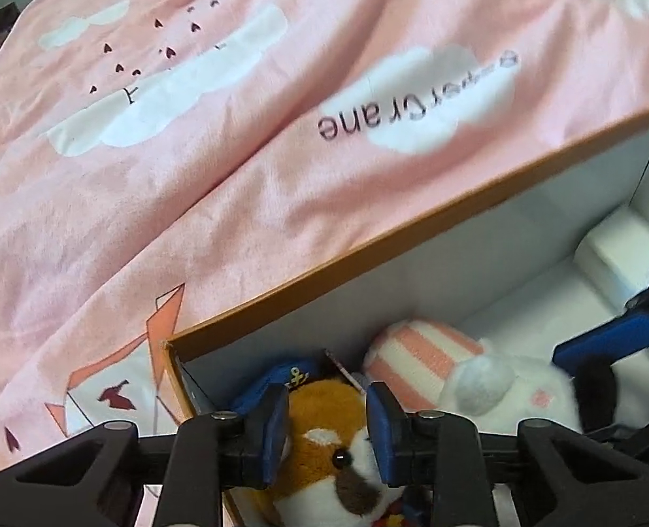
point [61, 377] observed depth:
9 in
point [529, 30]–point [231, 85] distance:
10 in
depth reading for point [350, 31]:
14 in
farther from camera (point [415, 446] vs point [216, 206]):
point [216, 206]
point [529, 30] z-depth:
14 in
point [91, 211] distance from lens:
11 in
